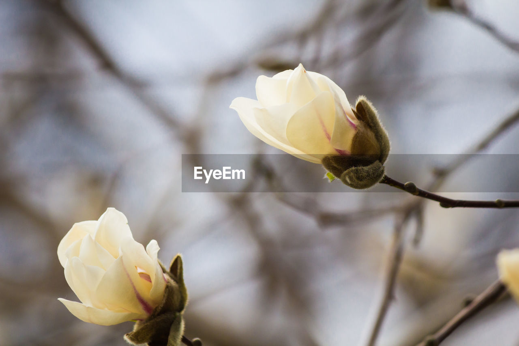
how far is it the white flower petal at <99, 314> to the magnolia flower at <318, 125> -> approx. 0.097m
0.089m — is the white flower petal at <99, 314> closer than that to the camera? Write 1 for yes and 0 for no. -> 0
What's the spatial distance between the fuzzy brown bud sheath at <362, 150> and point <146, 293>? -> approx. 0.092m
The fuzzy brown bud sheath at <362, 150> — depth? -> approx. 0.210m
